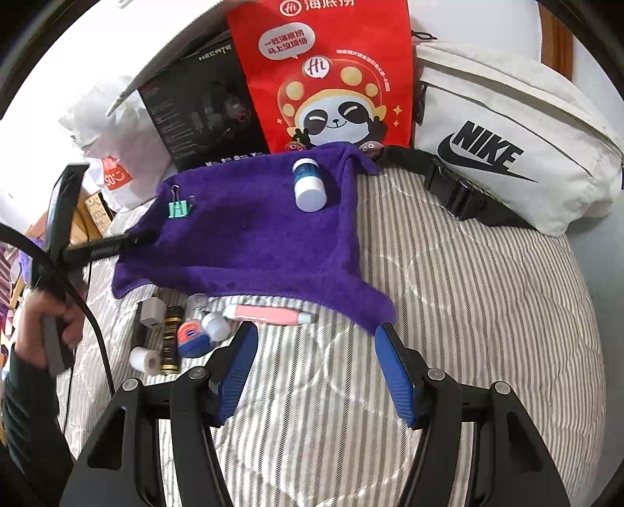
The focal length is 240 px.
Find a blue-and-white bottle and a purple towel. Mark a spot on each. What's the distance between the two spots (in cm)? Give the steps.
Blue-and-white bottle: pixel (307, 184), depth ≈ 26.8 cm
Purple towel: pixel (249, 241), depth ≈ 28.1 cm
Offset across the image ≈ 9.6 cm
Depth offset = 28.1 - 26.8 = 1.3 cm
Total distance = √(offset across the image² + depth offset²) = √(9.6² + 1.3²) = 9.7 cm
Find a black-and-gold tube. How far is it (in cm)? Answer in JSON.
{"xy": [170, 339], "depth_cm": 21.6}
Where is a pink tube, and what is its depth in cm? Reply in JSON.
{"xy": [269, 314], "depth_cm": 21.5}
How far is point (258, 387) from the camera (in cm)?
18.8
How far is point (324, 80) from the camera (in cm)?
24.9
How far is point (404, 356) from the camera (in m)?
0.086
